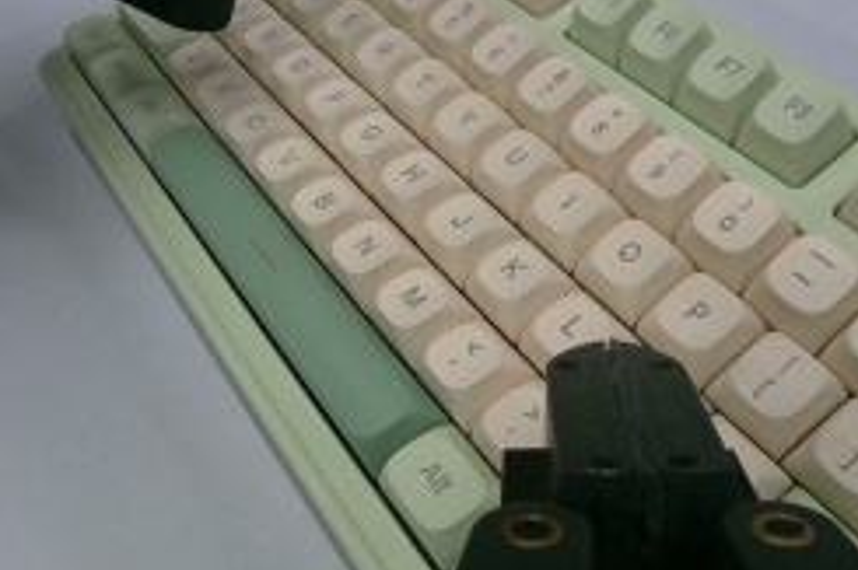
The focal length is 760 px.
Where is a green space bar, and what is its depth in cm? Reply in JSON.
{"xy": [365, 386], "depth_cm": 14.8}
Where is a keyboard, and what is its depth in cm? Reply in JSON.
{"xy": [478, 166], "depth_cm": 17.2}
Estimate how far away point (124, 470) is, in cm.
17.9
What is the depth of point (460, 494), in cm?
13.3
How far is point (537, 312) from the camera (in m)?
0.150
